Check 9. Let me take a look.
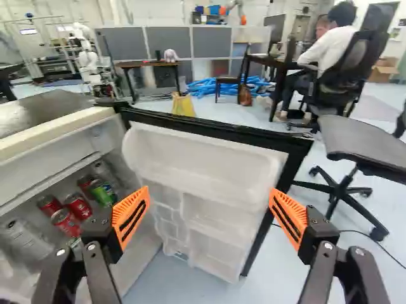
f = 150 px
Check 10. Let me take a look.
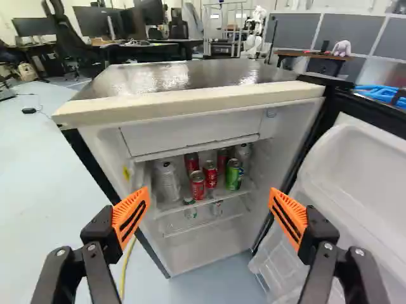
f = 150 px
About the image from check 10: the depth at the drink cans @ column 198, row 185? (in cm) 50
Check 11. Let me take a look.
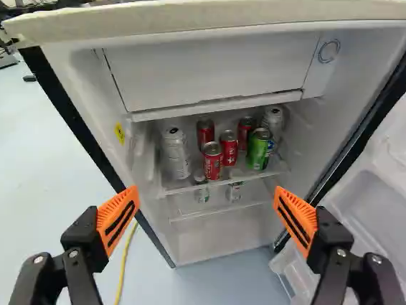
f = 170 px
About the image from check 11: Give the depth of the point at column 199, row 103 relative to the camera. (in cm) 32
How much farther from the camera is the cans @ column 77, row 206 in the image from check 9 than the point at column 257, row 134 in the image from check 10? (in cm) 10
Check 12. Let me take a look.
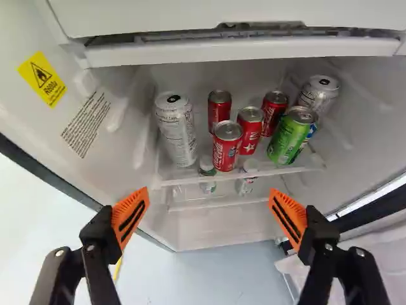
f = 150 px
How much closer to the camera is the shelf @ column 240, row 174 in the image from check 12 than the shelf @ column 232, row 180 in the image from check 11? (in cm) 16
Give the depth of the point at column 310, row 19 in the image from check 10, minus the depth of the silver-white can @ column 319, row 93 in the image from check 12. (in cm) 200
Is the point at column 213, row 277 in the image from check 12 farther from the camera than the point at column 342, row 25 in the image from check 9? No
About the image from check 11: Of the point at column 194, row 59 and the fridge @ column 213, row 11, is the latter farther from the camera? No
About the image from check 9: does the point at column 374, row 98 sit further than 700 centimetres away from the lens No
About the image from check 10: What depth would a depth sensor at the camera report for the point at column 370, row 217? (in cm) 25
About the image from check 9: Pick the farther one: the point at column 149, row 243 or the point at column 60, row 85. point at column 60, row 85
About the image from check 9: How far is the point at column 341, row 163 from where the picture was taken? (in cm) 147
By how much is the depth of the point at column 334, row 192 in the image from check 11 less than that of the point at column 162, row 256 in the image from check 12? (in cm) 26
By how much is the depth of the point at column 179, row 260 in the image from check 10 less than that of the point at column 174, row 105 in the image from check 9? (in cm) 164
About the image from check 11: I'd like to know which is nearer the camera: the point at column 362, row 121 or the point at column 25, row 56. point at column 25, row 56
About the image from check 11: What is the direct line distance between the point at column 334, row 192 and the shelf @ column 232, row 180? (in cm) 25
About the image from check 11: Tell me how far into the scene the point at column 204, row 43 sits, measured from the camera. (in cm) 24
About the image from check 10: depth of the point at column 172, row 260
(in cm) 73
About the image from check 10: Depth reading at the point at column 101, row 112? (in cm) 20
